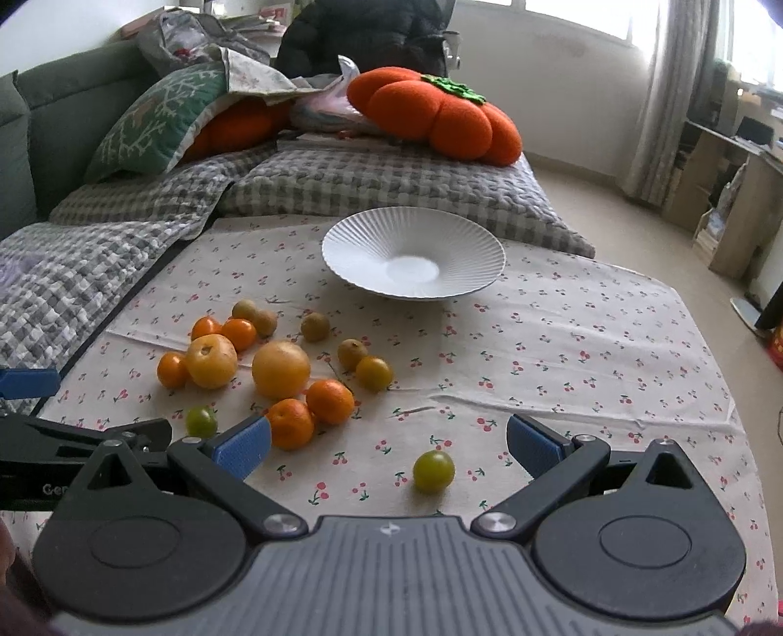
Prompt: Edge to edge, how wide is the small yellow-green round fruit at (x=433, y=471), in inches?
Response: It's about 1.2 in across.

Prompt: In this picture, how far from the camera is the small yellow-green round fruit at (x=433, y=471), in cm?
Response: Looks like 23.6 cm.

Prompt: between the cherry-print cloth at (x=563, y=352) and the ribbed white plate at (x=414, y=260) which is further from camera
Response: The ribbed white plate is the farther one.

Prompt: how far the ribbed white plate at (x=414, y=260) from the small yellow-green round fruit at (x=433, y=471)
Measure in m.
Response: Somewhere around 0.292 m.

